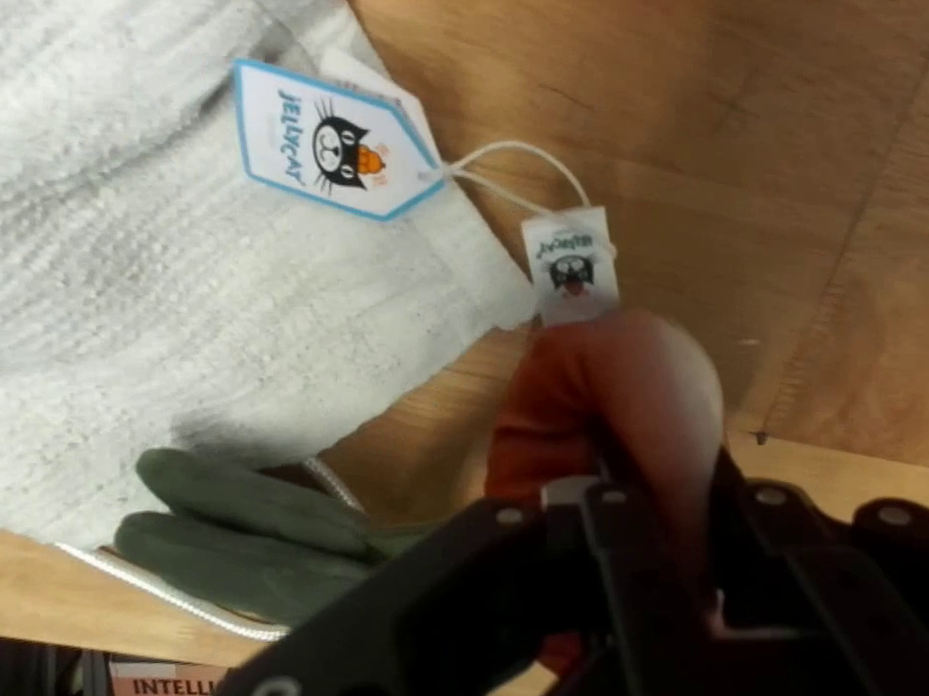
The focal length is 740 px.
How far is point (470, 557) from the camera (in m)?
0.11
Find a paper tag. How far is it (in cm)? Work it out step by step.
Position in the image: (333, 147)
Endpoints: (238, 117), (435, 176)
Size in the image = √((435 - 238)² + (176 - 117)²) = 206 px
Real size ≈ 5.1 cm
Distance from the camera = focal length · real size / size in the image = 740 · 5.1 / 206 = 18.3 cm
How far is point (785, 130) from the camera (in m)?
0.20
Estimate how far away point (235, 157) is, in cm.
19.1
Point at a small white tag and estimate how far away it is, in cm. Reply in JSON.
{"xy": [565, 242], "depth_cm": 17.3}
